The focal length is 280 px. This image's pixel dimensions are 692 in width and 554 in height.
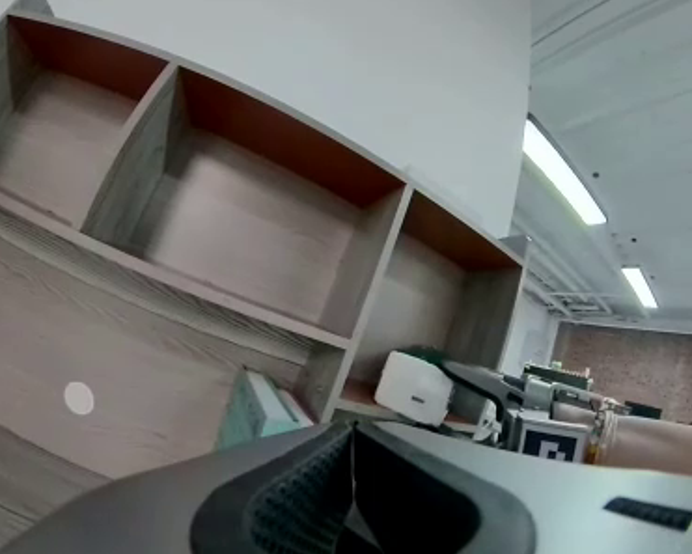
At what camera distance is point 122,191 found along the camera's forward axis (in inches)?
10.19

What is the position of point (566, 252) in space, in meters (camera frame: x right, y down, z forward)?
(2.783, -0.335, 3.028)

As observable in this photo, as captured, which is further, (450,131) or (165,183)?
(450,131)

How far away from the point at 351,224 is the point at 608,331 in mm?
5582

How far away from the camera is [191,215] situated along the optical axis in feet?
1.183

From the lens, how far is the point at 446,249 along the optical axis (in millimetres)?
477

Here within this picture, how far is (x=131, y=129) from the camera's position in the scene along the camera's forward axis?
22.5 cm

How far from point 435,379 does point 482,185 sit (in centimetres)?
45.7

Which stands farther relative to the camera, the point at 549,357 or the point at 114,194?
the point at 549,357

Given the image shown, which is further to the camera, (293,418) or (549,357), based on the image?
(549,357)

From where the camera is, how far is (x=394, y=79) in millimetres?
494

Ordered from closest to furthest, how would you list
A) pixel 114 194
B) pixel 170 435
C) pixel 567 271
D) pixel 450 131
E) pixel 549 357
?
pixel 114 194
pixel 170 435
pixel 450 131
pixel 567 271
pixel 549 357

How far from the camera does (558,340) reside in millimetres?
4439

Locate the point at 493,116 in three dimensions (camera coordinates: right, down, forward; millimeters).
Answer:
(360, -401, 600)

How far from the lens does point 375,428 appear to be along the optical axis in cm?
9.9

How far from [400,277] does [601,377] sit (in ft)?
17.480

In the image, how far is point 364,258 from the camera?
1.189ft

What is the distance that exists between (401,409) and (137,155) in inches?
16.58

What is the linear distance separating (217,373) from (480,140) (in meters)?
0.691

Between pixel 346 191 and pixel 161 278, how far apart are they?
0.915 ft

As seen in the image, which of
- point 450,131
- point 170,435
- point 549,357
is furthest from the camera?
point 549,357

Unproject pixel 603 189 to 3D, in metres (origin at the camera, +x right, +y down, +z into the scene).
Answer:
(2.232, -0.794, 1.892)

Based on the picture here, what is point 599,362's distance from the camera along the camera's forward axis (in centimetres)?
360.5
